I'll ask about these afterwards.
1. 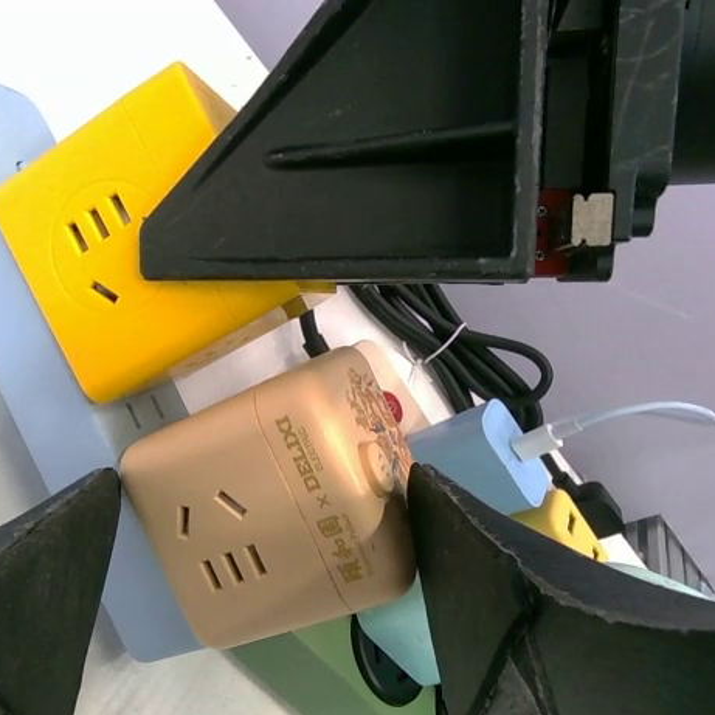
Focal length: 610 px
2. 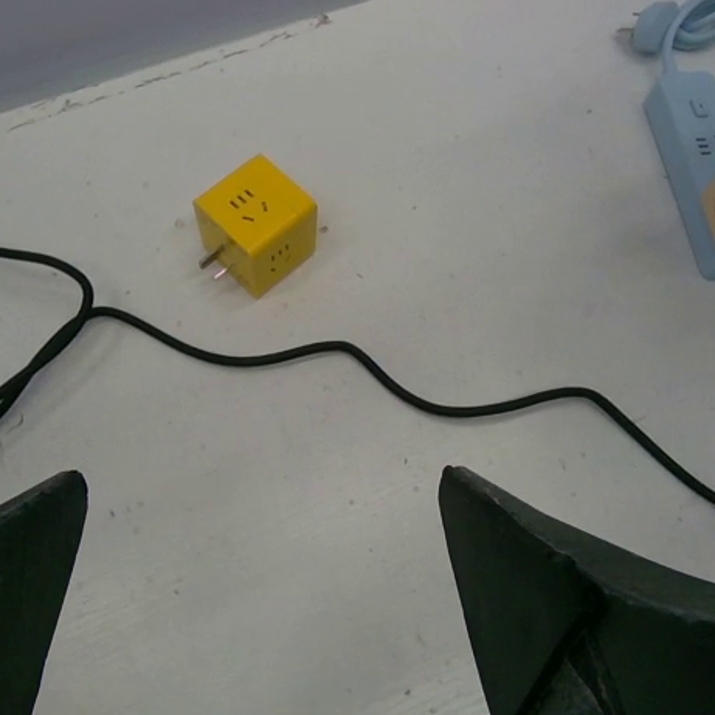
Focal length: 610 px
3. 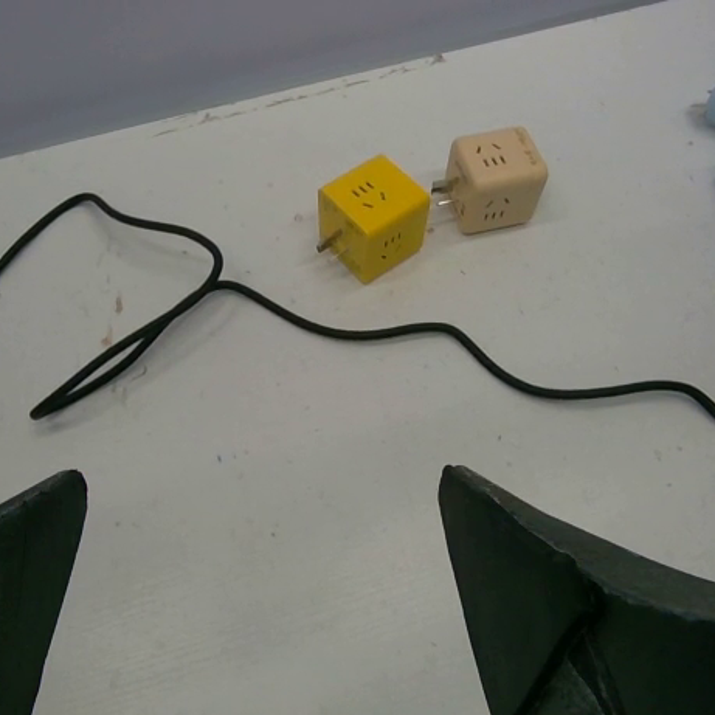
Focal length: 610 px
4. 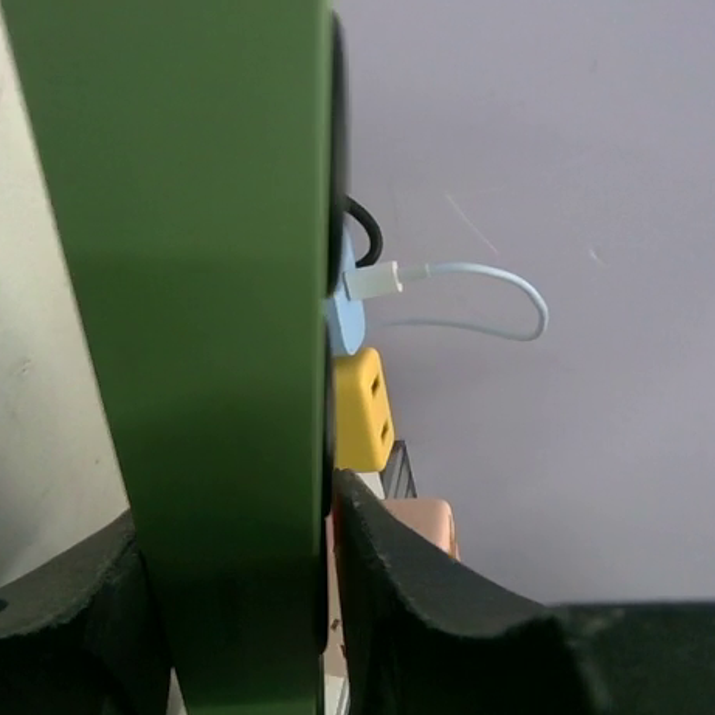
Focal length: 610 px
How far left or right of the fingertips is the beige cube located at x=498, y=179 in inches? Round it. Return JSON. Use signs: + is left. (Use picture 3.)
{"left_in": -6}
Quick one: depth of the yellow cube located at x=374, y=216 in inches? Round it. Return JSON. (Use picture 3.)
{"answer_in": 17}
